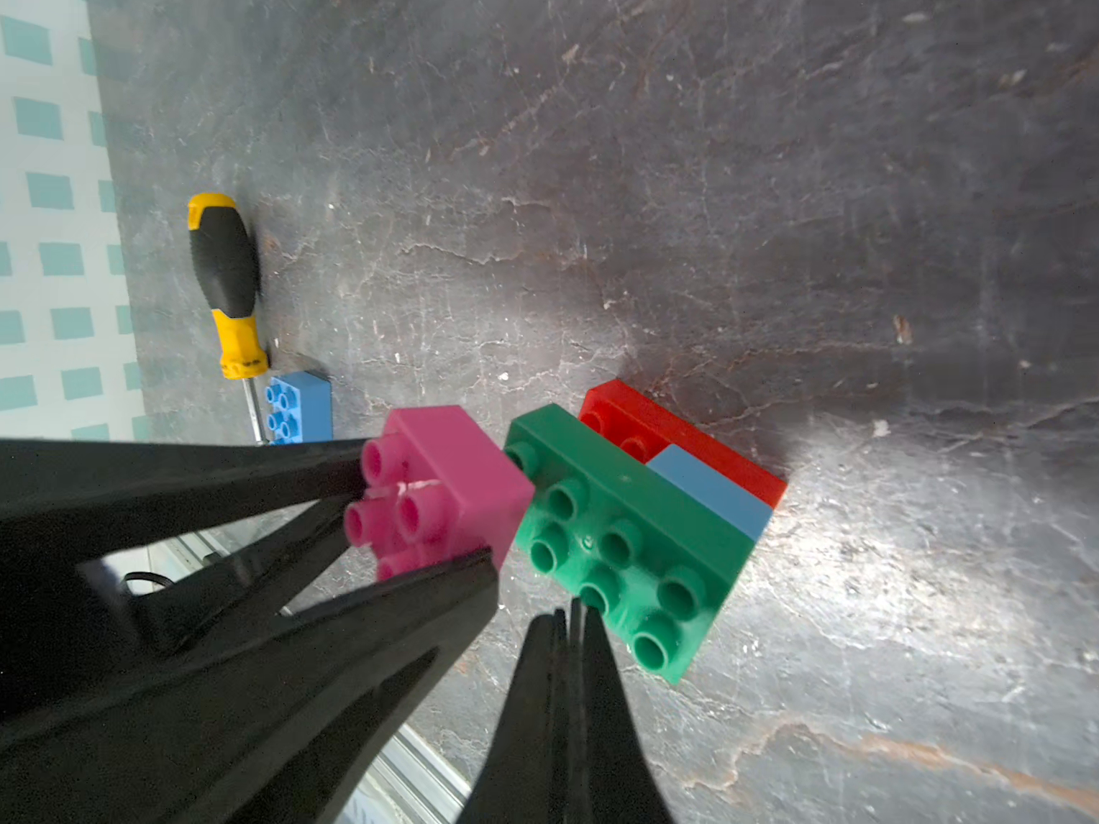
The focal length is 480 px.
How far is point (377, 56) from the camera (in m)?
0.221
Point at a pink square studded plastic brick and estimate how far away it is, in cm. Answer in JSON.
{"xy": [455, 469], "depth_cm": 10.2}
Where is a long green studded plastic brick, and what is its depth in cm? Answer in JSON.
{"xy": [624, 552], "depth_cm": 11.3}
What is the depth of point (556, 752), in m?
0.066
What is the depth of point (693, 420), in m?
0.160
